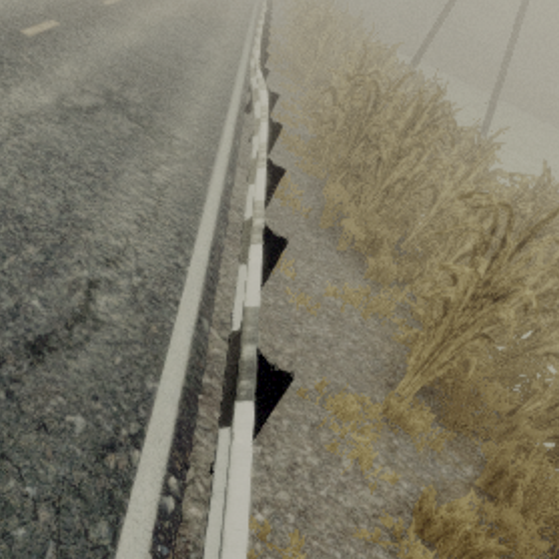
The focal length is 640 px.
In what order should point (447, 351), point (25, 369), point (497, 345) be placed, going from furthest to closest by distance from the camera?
point (497, 345) → point (447, 351) → point (25, 369)

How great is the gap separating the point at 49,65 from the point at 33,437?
288 inches

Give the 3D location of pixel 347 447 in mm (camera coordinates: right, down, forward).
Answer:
(484, 1312, 5119)

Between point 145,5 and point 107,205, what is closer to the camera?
point 107,205

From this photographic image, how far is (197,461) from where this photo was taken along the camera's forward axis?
13.4 ft

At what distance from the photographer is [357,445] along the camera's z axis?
497 centimetres

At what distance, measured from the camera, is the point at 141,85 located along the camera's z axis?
10505 millimetres

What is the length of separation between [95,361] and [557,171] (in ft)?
103

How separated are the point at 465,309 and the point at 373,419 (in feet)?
3.97

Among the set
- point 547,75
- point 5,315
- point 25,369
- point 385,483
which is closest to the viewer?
point 25,369

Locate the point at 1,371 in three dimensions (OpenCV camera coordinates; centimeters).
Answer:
(-168, 55, 359)

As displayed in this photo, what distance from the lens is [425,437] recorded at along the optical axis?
19.1 feet

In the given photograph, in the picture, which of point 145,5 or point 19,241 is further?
point 145,5

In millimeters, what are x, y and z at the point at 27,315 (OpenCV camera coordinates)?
(-1738, 245, 4152)

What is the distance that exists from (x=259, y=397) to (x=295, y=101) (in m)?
13.2

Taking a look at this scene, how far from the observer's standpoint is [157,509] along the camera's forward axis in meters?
3.44

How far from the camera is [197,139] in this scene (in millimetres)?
9538

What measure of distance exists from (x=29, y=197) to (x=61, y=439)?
2.87 metres

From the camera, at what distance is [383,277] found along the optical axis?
8432mm

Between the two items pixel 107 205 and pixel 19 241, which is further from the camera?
pixel 107 205

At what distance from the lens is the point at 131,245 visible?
578cm

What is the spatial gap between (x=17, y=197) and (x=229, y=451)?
360 centimetres
